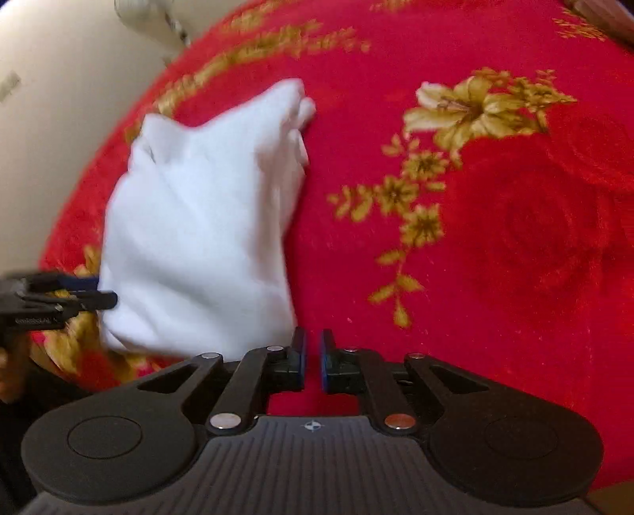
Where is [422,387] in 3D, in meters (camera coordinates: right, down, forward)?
(0.031, 0.035, 0.075)

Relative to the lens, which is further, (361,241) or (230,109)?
(230,109)

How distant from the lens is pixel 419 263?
0.621 ft

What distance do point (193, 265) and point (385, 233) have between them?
0.444 ft

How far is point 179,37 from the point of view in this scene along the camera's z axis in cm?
155.1

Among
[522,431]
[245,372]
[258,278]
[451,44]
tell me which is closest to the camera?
[522,431]

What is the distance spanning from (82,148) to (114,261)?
66.41 inches

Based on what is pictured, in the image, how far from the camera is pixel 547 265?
155mm

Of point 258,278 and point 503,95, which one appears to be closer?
point 258,278

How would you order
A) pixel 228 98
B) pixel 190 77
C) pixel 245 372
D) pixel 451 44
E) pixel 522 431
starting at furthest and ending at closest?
pixel 190 77 > pixel 228 98 > pixel 451 44 > pixel 245 372 > pixel 522 431

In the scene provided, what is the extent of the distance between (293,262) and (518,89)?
308mm

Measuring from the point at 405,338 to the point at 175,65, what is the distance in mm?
1102

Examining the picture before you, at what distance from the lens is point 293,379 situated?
92 mm

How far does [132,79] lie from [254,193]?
211.8 cm

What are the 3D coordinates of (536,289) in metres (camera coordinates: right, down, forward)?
(0.145, 0.016, 0.154)

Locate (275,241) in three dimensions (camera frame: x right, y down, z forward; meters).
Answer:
(-0.027, -0.017, 0.209)

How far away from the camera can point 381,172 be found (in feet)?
0.76

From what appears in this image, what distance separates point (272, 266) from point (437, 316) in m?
0.11

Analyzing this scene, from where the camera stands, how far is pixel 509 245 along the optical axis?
0.17 m

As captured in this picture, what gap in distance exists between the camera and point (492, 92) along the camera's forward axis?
0.764 ft

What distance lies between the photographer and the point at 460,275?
177 millimetres

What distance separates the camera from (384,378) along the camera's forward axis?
0.255 ft

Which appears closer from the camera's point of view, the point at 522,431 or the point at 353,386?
the point at 522,431
